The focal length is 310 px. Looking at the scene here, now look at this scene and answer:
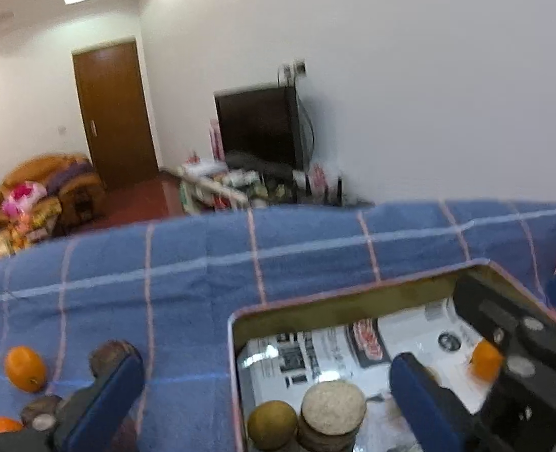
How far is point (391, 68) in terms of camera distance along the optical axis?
1038 mm

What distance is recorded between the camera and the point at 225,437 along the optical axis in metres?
0.14

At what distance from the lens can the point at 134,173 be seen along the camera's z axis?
3959 mm

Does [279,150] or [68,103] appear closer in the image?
[279,150]

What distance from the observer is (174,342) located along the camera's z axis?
207mm

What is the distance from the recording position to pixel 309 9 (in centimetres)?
123.9

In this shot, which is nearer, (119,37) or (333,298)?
(333,298)

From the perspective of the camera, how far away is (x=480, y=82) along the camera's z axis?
766 mm

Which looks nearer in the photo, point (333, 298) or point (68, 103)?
point (333, 298)

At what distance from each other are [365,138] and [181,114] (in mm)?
2339

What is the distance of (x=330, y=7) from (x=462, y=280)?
4.782 feet

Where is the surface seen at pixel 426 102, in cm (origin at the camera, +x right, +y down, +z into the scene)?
(53.7, -46.3, 97.3)

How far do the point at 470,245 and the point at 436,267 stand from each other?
4.4 cm

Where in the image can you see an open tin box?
[239,327]

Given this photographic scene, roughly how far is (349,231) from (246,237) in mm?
82

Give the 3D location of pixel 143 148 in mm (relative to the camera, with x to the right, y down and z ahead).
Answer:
(-1843, -1128, 3944)

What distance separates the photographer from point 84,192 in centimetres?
268.2

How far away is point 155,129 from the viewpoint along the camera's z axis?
3.94 meters

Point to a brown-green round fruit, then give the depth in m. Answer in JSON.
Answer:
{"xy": [272, 424], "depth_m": 0.130}
